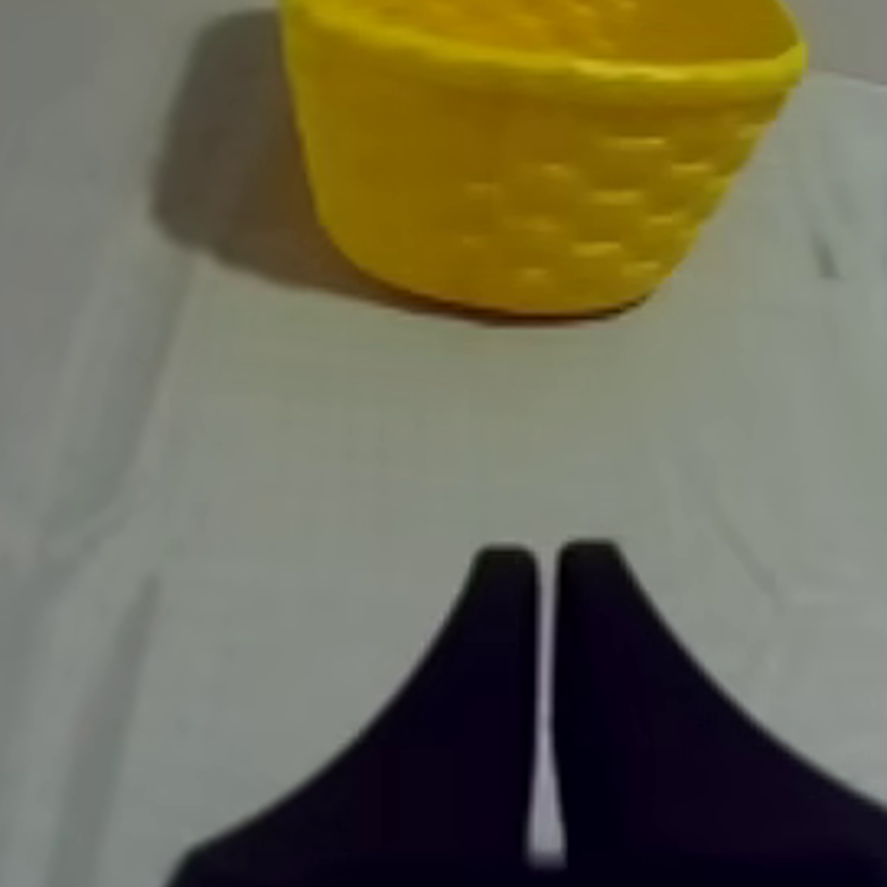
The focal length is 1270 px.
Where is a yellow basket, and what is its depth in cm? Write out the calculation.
Position in the image: (556, 158)
Endpoints: (284, 35), (761, 130)
Size in the image = √((761 − 284)² + (130 − 35)²) = 486 px
Actual size ≈ 16.9 cm
Distance from the camera = focal length × actual size ÷ size in the image = 1270 × 16.9 ÷ 486 = 44.2 cm
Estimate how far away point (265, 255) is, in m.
0.48
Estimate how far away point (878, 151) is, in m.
0.65
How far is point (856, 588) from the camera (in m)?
0.40
